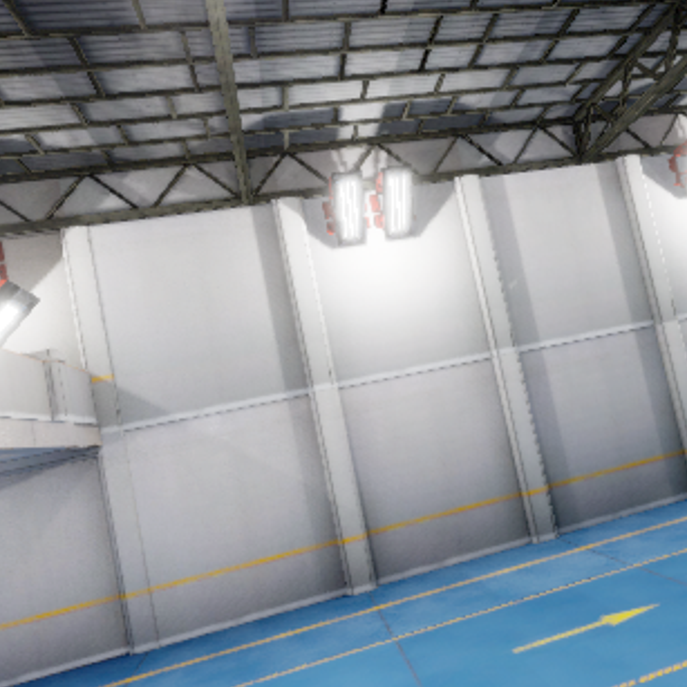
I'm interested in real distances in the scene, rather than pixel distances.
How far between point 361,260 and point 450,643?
807cm

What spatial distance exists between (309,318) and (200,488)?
384cm

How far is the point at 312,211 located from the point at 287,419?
4.32 m

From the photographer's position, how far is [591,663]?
7727mm

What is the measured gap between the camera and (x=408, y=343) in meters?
15.1

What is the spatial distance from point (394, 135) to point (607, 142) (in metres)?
4.61

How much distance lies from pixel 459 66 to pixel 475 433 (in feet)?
23.9

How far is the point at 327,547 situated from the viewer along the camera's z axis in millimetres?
14418

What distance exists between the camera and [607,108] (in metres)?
15.8

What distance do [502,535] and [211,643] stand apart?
5.85 meters

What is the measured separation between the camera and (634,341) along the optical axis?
50.5 ft

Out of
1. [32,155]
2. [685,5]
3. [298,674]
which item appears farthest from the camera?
[32,155]

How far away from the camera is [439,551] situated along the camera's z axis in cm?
1453

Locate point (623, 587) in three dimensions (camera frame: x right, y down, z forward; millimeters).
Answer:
(4191, 3642, 10068)

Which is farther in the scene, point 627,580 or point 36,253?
point 36,253

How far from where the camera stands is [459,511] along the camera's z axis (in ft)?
48.1

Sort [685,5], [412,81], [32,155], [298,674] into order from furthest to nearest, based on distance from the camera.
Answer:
1. [32,155]
2. [412,81]
3. [685,5]
4. [298,674]

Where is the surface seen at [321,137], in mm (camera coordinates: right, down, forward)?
(-318, -4284, 15256)

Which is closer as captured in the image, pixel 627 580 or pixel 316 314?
pixel 627 580

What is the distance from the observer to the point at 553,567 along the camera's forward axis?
12.2m

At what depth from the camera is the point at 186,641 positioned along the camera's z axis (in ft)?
45.7

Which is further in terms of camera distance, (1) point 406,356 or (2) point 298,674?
(1) point 406,356

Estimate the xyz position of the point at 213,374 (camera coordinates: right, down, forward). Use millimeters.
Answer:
(-2347, 614, 14722)
